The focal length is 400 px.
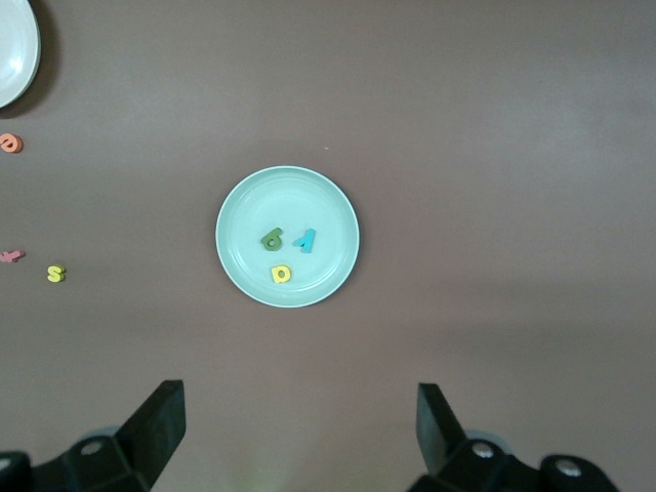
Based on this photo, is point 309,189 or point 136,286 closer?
point 309,189

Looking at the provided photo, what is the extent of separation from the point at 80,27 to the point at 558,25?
637mm

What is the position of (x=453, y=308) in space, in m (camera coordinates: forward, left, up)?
(0.583, -0.181, -0.089)

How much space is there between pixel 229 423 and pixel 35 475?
578 millimetres

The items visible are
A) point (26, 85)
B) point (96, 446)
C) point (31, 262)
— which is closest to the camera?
point (96, 446)

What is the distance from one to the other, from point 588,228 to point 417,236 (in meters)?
0.242

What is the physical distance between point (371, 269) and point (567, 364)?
331mm

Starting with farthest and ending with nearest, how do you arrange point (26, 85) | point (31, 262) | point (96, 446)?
point (31, 262) > point (26, 85) > point (96, 446)

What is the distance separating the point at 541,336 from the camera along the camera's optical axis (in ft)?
1.923

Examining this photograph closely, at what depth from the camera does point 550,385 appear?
599 millimetres

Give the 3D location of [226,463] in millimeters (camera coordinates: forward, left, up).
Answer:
(642, 171, -353)

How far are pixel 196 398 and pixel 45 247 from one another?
32.3 cm

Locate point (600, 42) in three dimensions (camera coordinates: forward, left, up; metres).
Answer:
(0.516, -0.354, 0.269)

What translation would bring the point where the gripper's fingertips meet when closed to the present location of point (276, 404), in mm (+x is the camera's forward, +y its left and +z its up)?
(456, 74, -186)

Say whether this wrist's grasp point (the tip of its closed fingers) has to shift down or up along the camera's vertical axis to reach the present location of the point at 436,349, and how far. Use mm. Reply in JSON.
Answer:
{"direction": "down", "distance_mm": 93}

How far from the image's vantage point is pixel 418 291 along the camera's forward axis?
58.1cm

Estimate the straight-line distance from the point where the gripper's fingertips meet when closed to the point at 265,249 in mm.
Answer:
420

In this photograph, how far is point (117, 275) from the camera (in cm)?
59.3

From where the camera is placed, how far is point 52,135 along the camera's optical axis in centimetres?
56.0

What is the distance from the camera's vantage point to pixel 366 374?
60.6 centimetres

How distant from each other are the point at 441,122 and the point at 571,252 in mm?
265

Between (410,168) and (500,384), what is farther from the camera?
(500,384)

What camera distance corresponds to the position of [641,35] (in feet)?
1.682

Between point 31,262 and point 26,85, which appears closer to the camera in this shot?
point 26,85

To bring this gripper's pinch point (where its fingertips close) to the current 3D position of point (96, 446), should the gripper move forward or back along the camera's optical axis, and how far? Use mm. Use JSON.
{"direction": "back", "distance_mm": 59}

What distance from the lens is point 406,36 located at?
52.2 centimetres

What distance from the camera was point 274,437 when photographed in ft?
2.068
